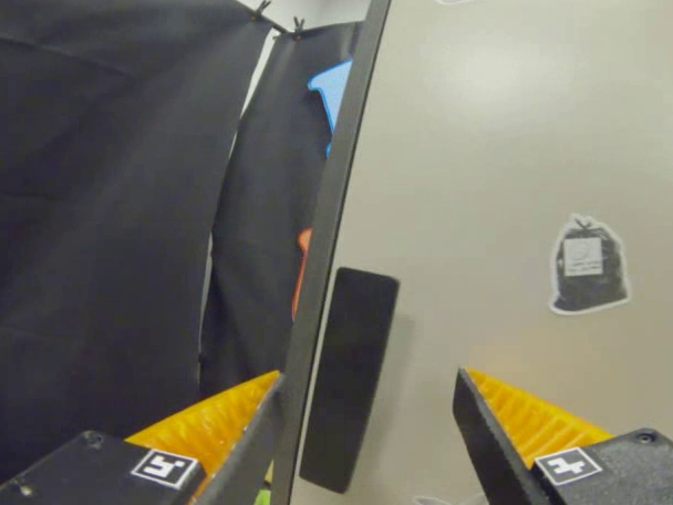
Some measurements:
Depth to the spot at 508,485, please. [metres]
0.069 metres.
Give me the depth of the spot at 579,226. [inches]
5.5 inches.
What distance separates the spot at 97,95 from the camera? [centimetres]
69.3 centimetres.
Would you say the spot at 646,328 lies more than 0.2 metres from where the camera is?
No.
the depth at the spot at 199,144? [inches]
32.5 inches.
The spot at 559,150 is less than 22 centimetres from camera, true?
Yes.
